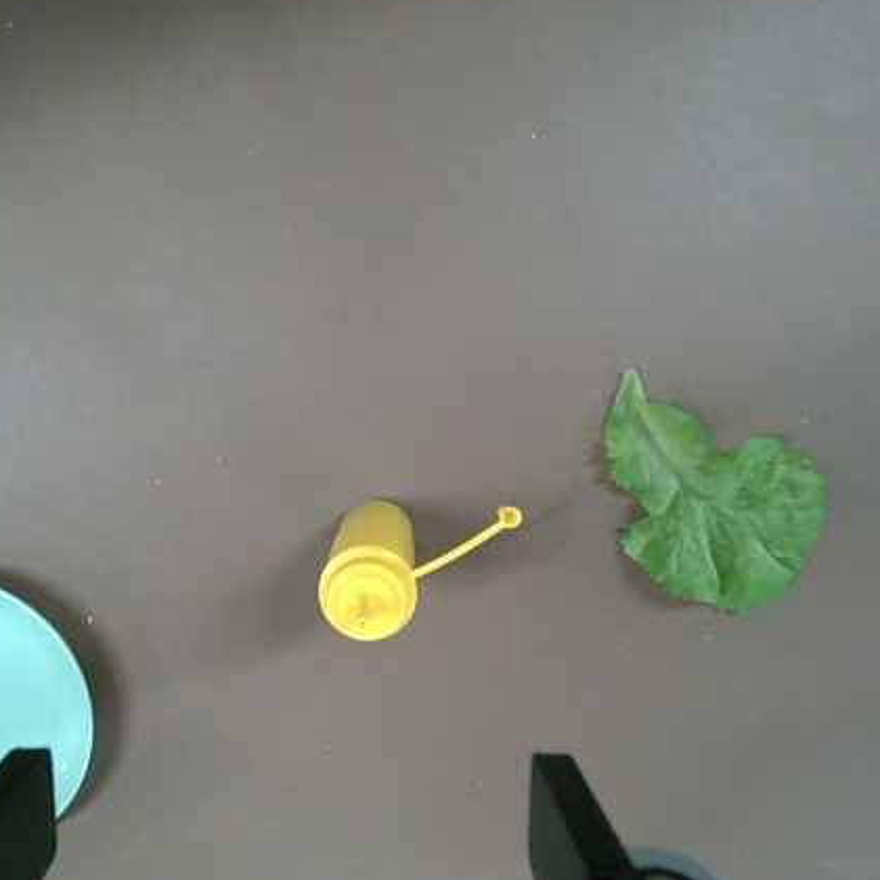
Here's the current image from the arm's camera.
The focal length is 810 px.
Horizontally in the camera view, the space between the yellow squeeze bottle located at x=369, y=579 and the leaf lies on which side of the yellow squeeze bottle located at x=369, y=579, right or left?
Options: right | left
right
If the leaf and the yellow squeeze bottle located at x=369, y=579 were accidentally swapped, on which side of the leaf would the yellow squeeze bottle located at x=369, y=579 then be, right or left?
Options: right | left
right
